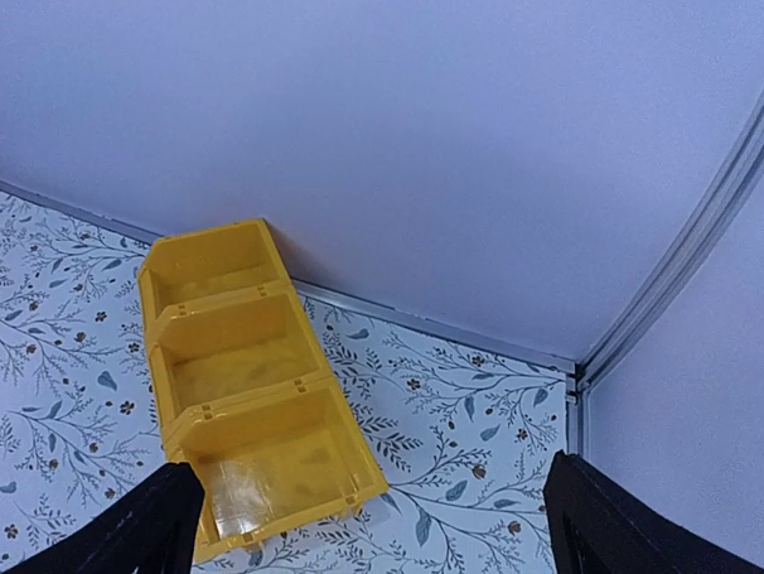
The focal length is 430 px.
Q1. To narrow the gripper's gap from the yellow two-compartment bin at [255, 410], is a move to the left or to the right needed?
A1. left

Q2. Would a leftward move of the gripper carry it toward the yellow tray at [283, 461]? (Y/N)
A2. Y

Q3. Moving 10 centimeters along the pointing direction, do the gripper's fingertips overshoot the yellow tray at [283, 461]? (Y/N)
A3. N

